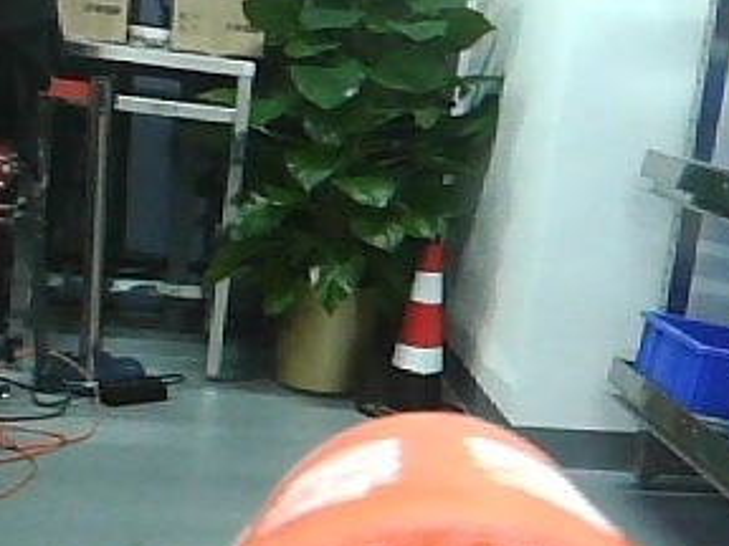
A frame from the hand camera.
* **point (454, 471) or point (629, 178) farther away:** point (629, 178)
* **point (3, 494) distance to camera (centimeters):** 265
* **sensor-to-point (553, 337) distance (centimeters):** 329
* **sensor-to-point (603, 334) distance (centimeters):** 325
